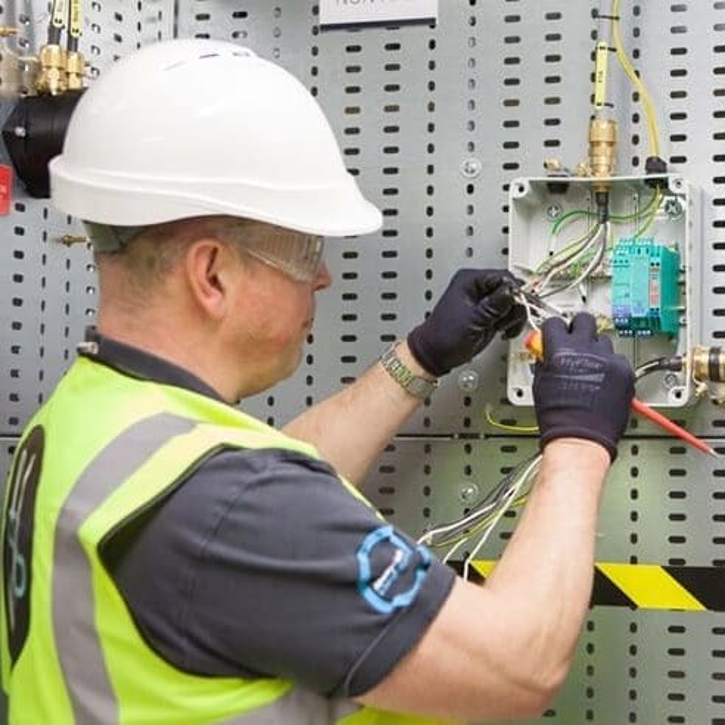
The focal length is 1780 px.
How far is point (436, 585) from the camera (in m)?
1.42
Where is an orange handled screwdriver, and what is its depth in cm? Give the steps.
Pixel: (635, 404)
Edges: (525, 338), (718, 456)
Apparent size = sqrt((718 - 525)^2 + (456 - 338)^2) = 226 px
Physical size ≈ 22.4 cm
Depth = focal length * physical size / apparent size = 1780 * 22.4 / 226 = 176.4 cm
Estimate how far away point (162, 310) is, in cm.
149.7
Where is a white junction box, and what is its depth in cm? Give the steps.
Pixel: (616, 280)
Edges: (557, 177), (693, 401)
Apparent size = sqrt((693 - 557)^2 + (401 - 177)^2) = 262 px
Physical size ≈ 27.0 cm
Depth = focal length * physical size / apparent size = 1780 * 27.0 / 262 = 183.4 cm
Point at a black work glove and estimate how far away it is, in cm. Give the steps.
Pixel: (581, 385)
Edges: (560, 317), (610, 457)
Apparent size = sqrt((610 - 560)^2 + (457 - 317)^2) = 149 px
Physical size ≈ 13.8 cm
Depth = focal length * physical size / apparent size = 1780 * 13.8 / 149 = 164.9 cm
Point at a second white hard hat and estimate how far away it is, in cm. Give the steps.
Pixel: (207, 146)
Edges: (68, 128), (345, 167)
Apparent size = sqrt((345 - 68)^2 + (167 - 128)^2) = 280 px
Physical size ≈ 23.8 cm
Depth = focal length * physical size / apparent size = 1780 * 23.8 / 280 = 151.3 cm
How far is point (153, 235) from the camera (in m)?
1.50
